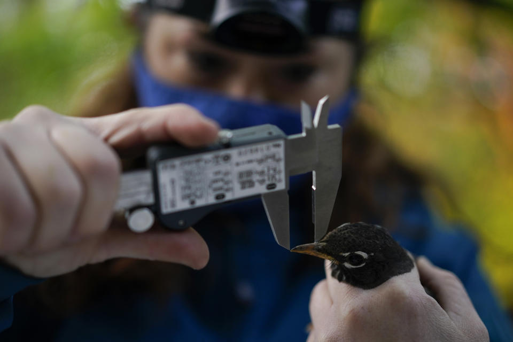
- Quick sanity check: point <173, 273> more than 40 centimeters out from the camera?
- Yes.
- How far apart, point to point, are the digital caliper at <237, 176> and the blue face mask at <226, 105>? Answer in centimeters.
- 25.1 centimeters.
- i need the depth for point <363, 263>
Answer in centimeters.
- 33.7 centimeters.
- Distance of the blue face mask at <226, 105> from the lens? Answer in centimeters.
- 53.7 centimeters.
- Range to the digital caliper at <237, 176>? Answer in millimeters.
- 294 millimeters.
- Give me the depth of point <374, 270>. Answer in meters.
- 0.336 meters.
